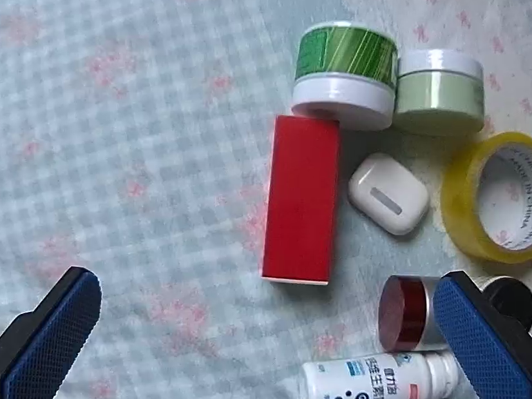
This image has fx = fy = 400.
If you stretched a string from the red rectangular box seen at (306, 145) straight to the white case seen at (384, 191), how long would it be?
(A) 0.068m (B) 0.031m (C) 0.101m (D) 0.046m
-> (A) 0.068m
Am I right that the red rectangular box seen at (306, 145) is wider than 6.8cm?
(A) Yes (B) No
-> (B) No
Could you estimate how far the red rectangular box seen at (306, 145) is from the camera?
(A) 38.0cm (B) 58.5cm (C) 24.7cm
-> (C) 24.7cm
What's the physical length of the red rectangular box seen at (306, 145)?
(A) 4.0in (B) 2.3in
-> (A) 4.0in
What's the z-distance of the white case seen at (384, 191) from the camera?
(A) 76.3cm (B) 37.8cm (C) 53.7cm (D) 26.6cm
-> (D) 26.6cm
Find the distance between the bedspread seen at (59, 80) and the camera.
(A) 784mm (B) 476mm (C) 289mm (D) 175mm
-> (C) 289mm
